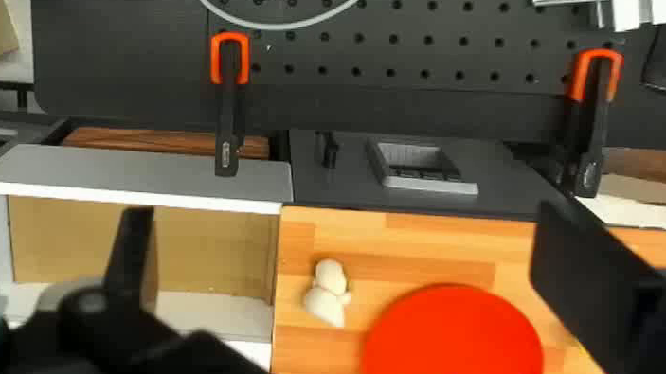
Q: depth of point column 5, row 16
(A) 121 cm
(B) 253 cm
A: A
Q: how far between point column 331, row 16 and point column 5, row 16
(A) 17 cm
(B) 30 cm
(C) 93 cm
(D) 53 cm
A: C
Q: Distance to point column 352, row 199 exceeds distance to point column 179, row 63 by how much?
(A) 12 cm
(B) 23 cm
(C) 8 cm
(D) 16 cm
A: B
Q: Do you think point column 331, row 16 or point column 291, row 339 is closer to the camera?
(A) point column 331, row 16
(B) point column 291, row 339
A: A
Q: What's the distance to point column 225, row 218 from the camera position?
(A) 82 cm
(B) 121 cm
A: A
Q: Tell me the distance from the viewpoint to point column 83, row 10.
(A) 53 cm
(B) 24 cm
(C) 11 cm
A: A
